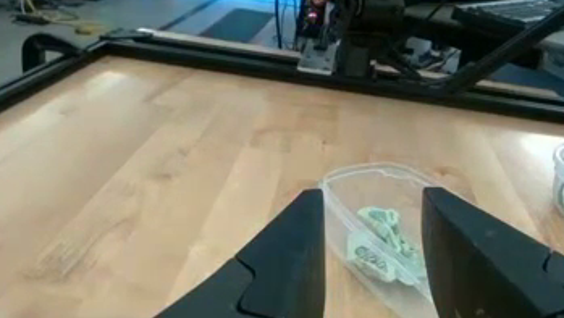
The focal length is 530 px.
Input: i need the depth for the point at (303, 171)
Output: Somewhere near 509 mm.
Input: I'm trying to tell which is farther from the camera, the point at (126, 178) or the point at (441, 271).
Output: My answer is the point at (126, 178).
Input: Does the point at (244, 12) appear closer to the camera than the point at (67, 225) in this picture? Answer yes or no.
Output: No.
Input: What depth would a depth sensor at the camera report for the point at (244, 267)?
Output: Close to 74 mm.
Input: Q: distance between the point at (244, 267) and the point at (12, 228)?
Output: Roughly 368 mm.
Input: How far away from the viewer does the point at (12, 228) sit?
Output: Close to 390 mm.
